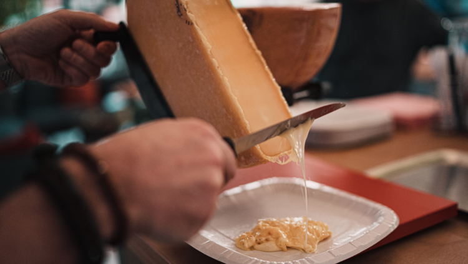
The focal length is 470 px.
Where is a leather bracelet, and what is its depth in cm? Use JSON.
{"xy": [105, 188], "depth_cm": 34.4}
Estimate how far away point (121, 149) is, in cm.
36.1
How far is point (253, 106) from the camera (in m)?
0.50
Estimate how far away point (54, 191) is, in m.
0.34
